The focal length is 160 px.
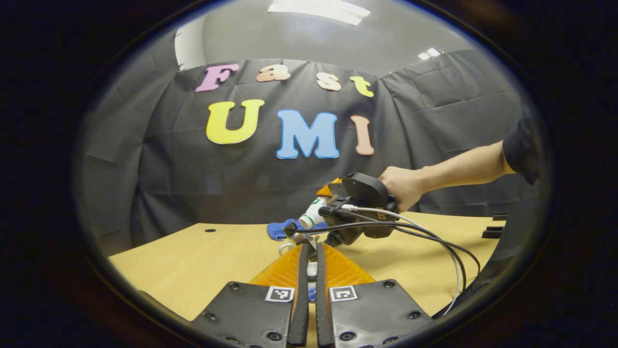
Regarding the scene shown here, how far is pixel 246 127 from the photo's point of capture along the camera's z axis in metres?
0.760

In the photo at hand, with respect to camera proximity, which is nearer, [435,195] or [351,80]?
[435,195]

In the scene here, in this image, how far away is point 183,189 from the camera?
0.648 m

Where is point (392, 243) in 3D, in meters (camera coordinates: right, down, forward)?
(0.241, 0.228, 0.384)

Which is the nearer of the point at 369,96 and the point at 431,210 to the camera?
the point at 431,210

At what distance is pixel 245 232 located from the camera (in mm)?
605

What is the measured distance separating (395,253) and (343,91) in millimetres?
1135

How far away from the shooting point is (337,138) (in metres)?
0.895

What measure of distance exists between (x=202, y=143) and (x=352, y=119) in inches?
37.01

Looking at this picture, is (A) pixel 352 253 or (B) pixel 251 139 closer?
(A) pixel 352 253

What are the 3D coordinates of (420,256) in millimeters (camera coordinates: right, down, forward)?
(264, 222, 262)

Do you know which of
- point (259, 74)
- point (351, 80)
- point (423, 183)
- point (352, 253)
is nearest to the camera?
point (423, 183)

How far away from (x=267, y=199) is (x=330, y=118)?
2.119ft

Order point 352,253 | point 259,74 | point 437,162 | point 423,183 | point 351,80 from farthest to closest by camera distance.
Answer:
1. point 351,80
2. point 259,74
3. point 437,162
4. point 352,253
5. point 423,183

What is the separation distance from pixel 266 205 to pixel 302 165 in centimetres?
30.8

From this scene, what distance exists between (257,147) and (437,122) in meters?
1.125

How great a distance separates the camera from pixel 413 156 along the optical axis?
0.889 metres

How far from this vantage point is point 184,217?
0.644m

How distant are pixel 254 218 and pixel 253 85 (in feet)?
3.047

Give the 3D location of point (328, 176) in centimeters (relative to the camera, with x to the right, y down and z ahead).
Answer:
(8.8, -0.3, 86.0)

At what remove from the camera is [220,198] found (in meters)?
0.715

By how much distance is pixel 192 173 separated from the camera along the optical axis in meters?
0.667

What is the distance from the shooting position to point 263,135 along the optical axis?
783 millimetres
